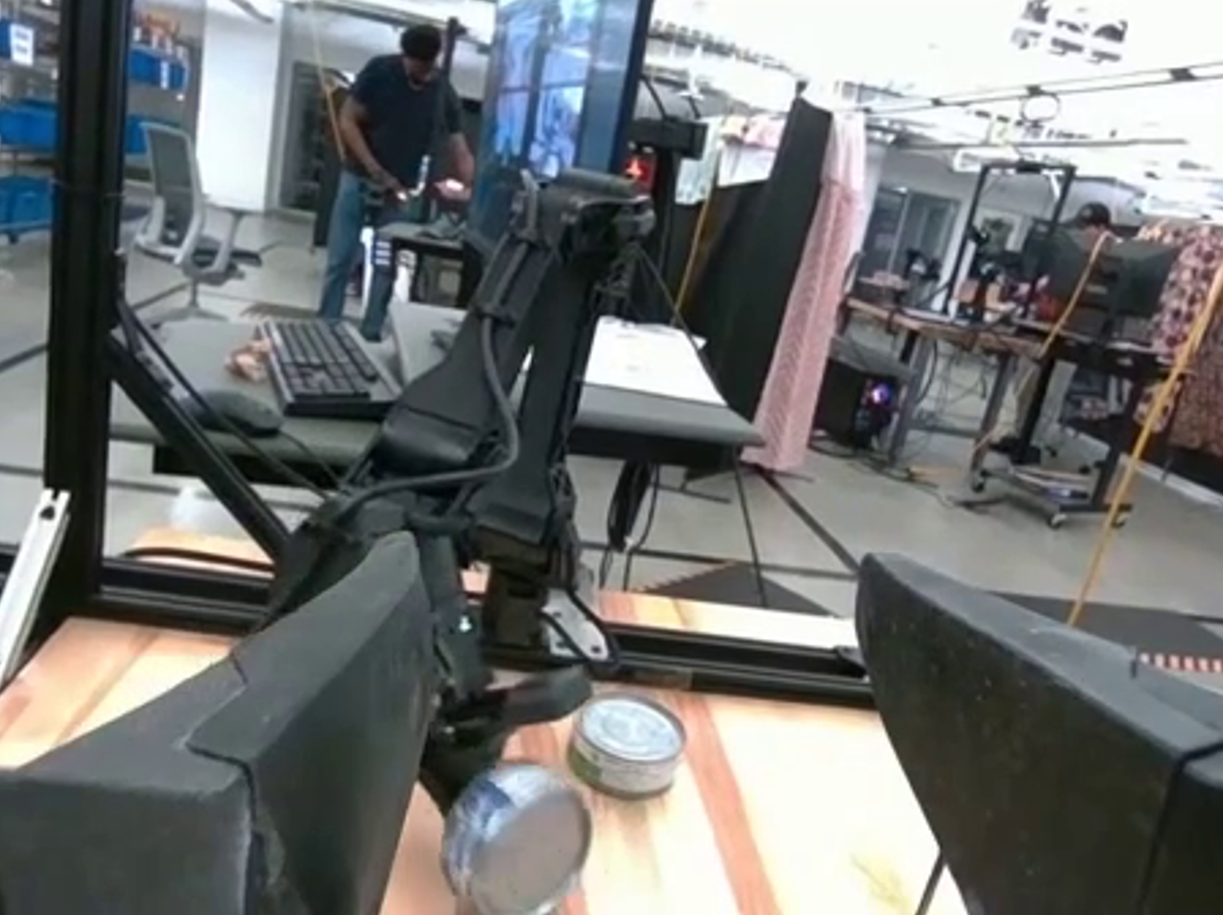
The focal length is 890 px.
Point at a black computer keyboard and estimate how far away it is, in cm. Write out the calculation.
Pixel: (333, 382)
Opposite edges: (271, 368), (382, 368)
Span in pixels = 382 - 271 = 111 px
Physical span ≈ 15.1 cm
Distance from the camera = focal length * physical span / span in pixels = 890 * 15.1 / 111 = 121.1 cm
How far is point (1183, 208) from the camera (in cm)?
505.4
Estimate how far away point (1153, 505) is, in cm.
543.4
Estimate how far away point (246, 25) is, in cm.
493.1
